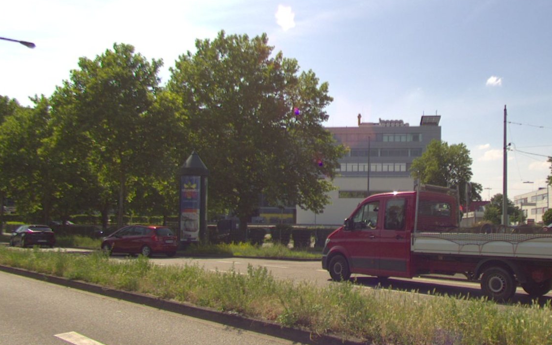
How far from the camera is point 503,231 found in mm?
9063

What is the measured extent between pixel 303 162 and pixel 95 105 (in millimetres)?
14871

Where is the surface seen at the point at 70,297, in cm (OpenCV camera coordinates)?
(-389, 236, 980)

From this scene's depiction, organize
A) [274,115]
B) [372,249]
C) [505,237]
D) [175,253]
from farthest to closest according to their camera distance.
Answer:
[274,115], [175,253], [372,249], [505,237]

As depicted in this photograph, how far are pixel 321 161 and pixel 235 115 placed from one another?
296 inches

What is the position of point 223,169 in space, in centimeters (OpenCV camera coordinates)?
(-361, -18, 3563)

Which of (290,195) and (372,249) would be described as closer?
(372,249)

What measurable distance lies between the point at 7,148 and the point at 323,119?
1011 inches

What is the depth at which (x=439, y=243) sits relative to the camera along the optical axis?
33.1ft

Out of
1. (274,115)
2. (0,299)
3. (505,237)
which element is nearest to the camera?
(505,237)

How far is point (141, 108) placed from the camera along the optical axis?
3204 centimetres

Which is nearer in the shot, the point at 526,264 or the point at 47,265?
the point at 526,264

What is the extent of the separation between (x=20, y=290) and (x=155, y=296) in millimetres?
4197

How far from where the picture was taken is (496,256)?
8.93 meters

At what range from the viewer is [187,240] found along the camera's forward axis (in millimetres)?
26099

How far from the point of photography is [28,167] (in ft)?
138

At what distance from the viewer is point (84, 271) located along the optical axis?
11.2 metres

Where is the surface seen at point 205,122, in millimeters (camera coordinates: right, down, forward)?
(-4878, -3418, 35900)

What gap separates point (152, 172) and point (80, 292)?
22.2 metres

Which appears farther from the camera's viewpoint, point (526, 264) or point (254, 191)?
point (254, 191)

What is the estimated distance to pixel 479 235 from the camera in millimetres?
10888

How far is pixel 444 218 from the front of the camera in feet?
33.1

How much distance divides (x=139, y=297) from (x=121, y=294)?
2.14 feet
